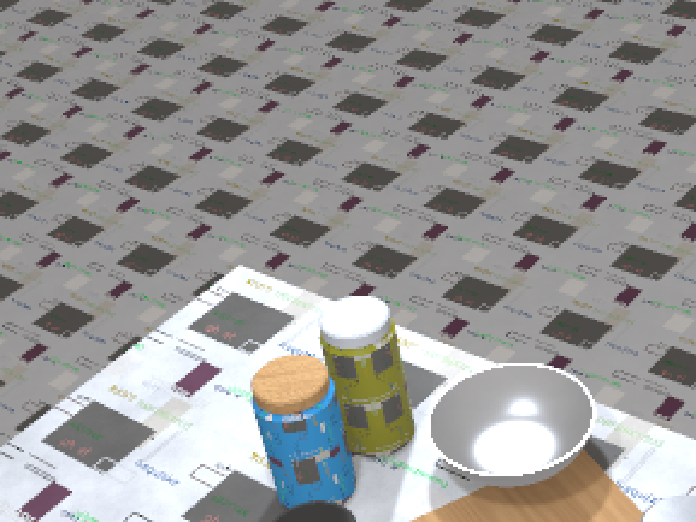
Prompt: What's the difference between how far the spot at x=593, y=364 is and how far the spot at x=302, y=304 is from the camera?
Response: ~0.97 m

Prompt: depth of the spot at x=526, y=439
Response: ~1.46 m

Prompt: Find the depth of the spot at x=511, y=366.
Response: ~1.48 m

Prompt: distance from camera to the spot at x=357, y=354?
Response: ~1.40 m

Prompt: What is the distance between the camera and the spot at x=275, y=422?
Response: ~1.36 m

